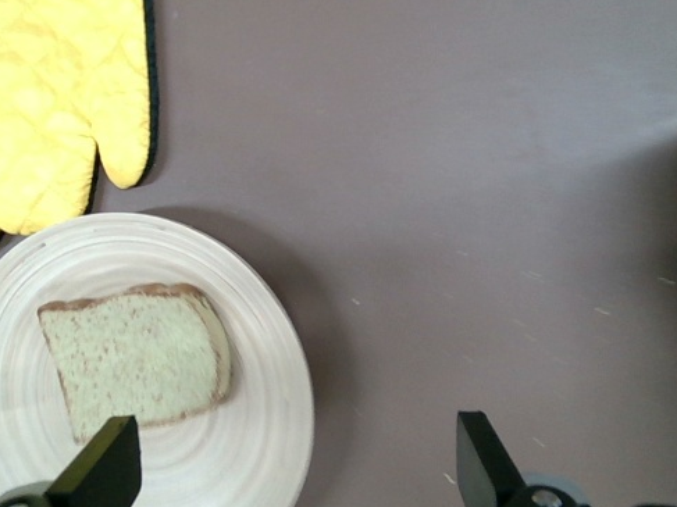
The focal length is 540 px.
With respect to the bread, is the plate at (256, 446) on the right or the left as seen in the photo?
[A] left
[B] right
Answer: B
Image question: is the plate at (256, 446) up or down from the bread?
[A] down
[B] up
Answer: A
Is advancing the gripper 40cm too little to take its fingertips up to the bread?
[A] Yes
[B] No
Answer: B
